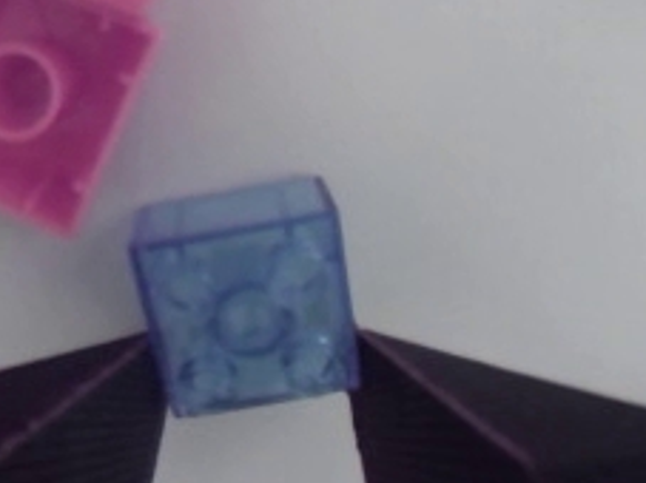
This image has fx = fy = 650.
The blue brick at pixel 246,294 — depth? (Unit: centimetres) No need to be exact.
10 cm

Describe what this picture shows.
A see-through blue toy brick sits between two dark gripper fingers over a pale surface, with part of a pink brick at the upper left.

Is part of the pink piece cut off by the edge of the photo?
Yes, it runs out of view at the upper left.

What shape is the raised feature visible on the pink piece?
A round ring

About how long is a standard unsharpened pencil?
A standard unsharpened pencil is about 19 centimetres long.

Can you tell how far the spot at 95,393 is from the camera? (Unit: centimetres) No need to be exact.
7 cm

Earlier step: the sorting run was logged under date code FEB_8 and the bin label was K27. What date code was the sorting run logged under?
FEB_8

